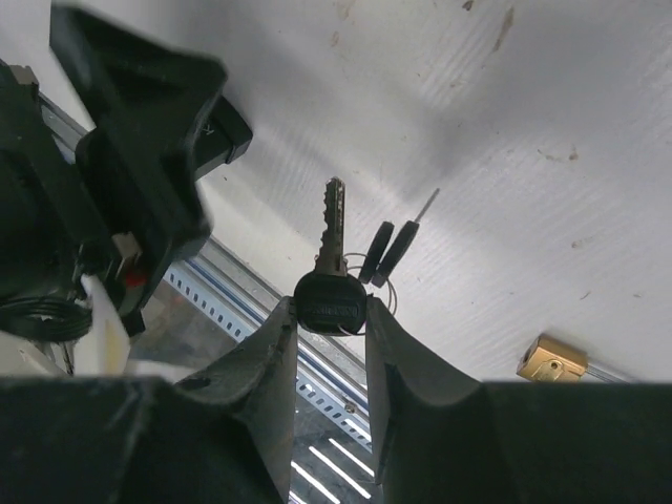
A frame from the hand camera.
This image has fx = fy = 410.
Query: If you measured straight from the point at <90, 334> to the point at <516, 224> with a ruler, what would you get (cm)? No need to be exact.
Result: about 19 centimeters
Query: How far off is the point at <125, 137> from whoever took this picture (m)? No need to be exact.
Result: about 0.13 meters
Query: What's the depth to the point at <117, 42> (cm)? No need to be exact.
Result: about 16 centimeters
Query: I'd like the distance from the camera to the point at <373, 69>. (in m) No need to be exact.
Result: about 0.18 meters
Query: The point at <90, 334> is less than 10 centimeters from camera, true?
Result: no
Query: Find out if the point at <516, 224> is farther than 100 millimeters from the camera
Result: yes
